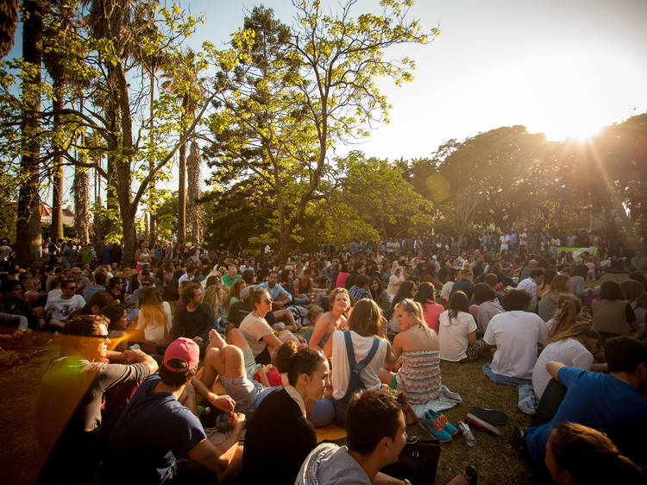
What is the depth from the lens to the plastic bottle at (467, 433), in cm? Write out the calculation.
Edge pixels: (460, 420), (473, 446)
Actual span across the line of sight ≈ 29.6 cm
Apparent span = sqrt((473 - 460)^2 + (446 - 420)^2) = 29 px
Focal length ≈ 340 px
Distance from the camera = focal length * actual span / apparent span = 340 * 29.6 / 29 = 347.0 cm
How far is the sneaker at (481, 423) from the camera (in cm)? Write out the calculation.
Edge pixels: (466, 415), (501, 434)
Actual span across the line of sight ≈ 43.7 cm
Apparent span = sqrt((501 - 466)^2 + (434 - 415)^2) = 40 px
Distance from the camera = focal length * actual span / apparent span = 340 * 43.7 / 40 = 371.5 cm
